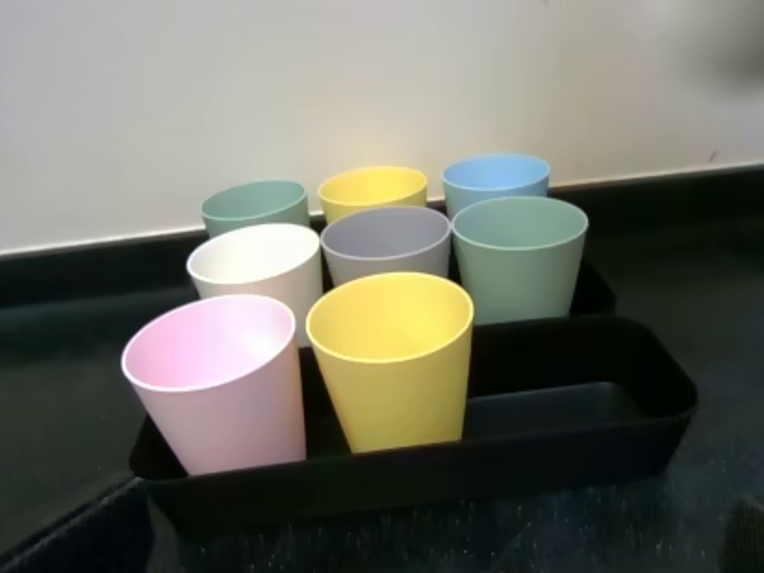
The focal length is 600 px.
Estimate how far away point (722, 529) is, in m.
0.263
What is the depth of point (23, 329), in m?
0.467
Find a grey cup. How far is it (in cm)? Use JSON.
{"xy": [386, 240], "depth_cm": 37.6}
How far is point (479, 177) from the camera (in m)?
0.422
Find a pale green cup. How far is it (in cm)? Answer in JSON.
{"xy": [518, 232], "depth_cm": 37.4}
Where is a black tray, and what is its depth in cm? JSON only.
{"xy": [585, 395], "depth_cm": 34.1}
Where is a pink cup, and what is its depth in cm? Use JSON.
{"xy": [208, 360], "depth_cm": 28.5}
